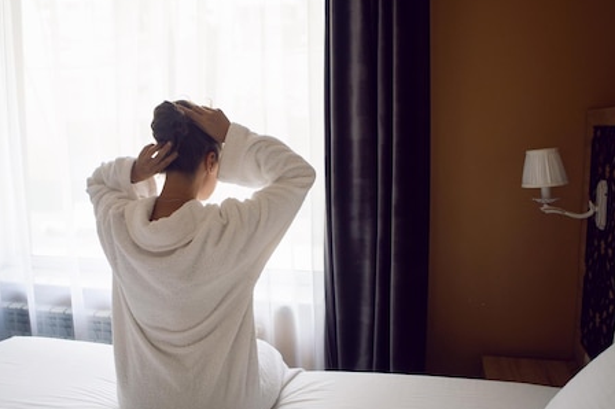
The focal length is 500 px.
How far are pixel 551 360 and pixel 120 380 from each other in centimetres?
157

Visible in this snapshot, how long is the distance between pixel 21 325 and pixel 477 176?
2334 millimetres

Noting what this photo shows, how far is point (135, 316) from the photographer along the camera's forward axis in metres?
1.30

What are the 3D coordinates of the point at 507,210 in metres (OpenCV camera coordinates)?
(0.79, 0.02, 2.01)

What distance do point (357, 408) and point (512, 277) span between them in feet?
3.21

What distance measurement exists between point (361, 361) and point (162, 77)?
1465 mm

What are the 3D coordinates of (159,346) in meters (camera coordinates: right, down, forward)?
(-0.38, 0.37, 1.29)

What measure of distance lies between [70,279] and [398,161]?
64.3 inches

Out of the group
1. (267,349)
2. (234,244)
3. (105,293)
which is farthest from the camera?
(105,293)

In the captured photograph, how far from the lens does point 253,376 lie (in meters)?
1.33

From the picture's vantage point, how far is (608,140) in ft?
5.36

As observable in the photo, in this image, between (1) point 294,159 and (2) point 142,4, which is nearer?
(1) point 294,159

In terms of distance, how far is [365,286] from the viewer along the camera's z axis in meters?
2.02

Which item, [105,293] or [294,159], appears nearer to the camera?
[294,159]

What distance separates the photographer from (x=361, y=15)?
1896 millimetres

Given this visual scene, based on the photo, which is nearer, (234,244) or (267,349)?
(234,244)

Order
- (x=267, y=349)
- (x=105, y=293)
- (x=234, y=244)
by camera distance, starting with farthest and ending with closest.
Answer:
(x=105, y=293) → (x=267, y=349) → (x=234, y=244)

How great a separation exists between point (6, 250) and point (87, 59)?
3.58 ft

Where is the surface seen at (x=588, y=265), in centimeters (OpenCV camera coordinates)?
(100, 22, 182)

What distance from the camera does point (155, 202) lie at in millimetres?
1318

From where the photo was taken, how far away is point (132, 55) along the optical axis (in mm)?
2169

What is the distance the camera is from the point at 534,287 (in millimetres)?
2029

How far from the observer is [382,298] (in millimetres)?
1997
